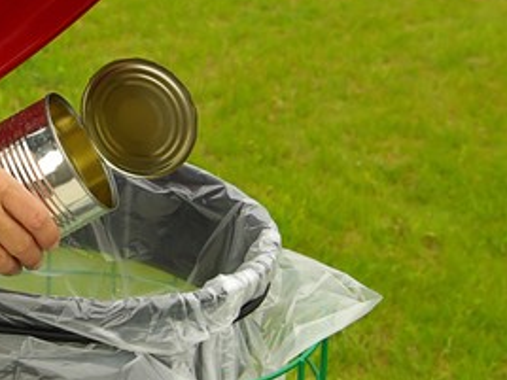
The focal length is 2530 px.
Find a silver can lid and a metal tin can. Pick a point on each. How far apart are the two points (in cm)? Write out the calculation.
Silver can lid: at (140, 118), depth: about 162.0 cm
Metal tin can: at (52, 161), depth: about 149.9 cm
Difference in the image plane: about 6.5 cm
Depth difference = 162.0 - 149.9 = 12.1 cm
Straight-line distance = sqrt(difference in the image plane^2 + depth difference^2) = sqrt(6.5^2 + 12.1^2) = 13.7 cm
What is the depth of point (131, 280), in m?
1.719
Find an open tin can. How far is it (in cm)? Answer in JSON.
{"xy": [95, 138], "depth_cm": 163.8}
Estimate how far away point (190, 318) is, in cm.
144.6
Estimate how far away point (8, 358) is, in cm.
146.6
